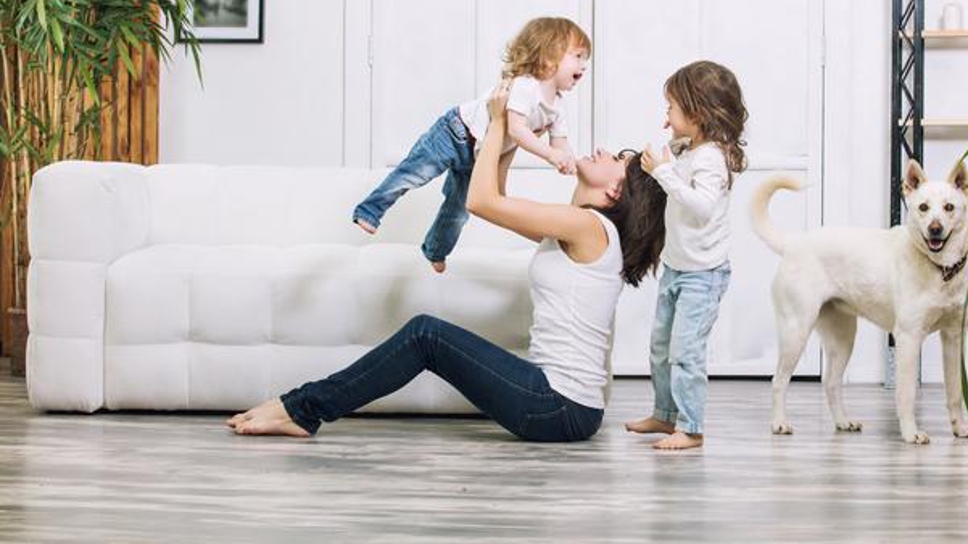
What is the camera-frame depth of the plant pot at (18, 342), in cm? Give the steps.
Edges: (18, 308), (17, 376)
Real size across the line of sight ~ 23.8 cm
Apparent size = sqrt((18 - 17)**2 + (376 - 308)**2) = 68 px
Focal length ~ 1240 px
Distance from the camera = focal length * real size / apparent size = 1240 * 23.8 / 68 = 434.0 cm
